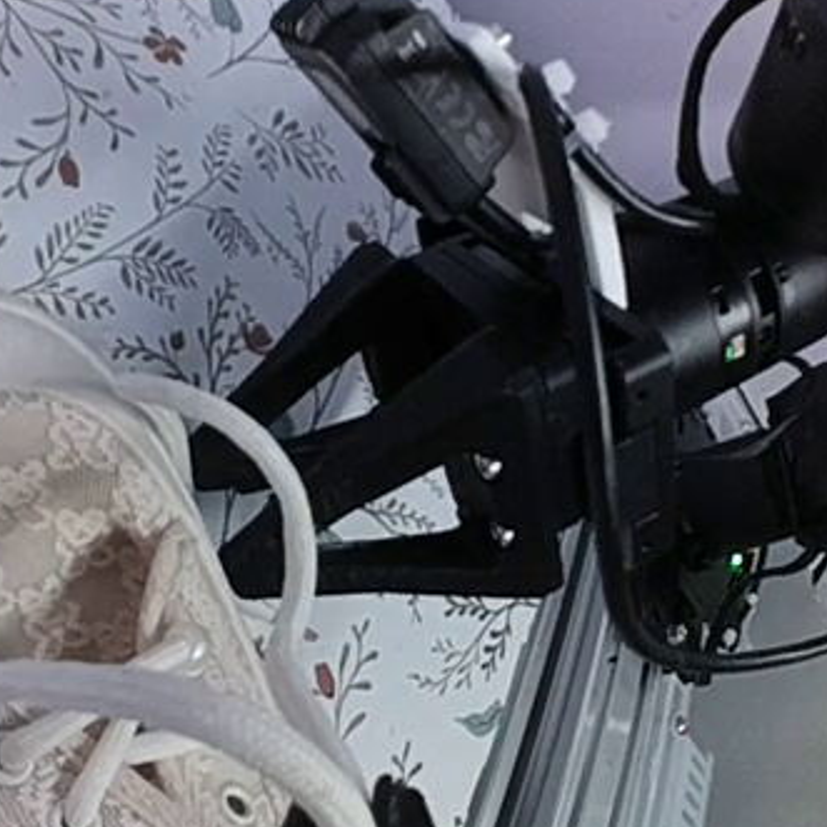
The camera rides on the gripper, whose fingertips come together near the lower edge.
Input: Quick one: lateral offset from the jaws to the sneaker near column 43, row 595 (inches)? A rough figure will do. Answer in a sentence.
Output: The lateral move that lines the hand up with the sneaker near column 43, row 595 is 2 inches left.
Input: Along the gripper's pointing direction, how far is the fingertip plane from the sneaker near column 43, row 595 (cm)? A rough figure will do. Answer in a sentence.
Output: For the fingertips to be even with the sneaker near column 43, row 595, the arm must advance 5 centimetres.
